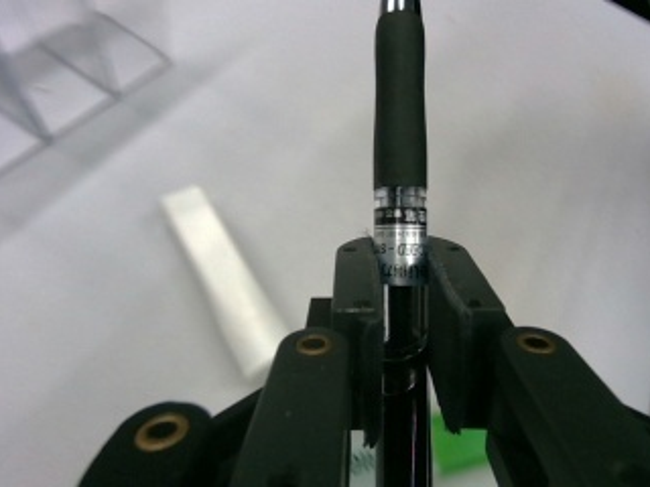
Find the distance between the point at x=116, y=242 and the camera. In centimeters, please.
20.7 cm.
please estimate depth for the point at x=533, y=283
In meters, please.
0.233 m.
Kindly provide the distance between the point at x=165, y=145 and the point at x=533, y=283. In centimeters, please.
21.0 cm.
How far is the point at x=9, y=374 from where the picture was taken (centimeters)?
17.6 cm.
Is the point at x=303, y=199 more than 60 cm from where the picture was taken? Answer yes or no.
No.
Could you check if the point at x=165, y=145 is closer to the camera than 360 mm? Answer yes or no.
Yes.
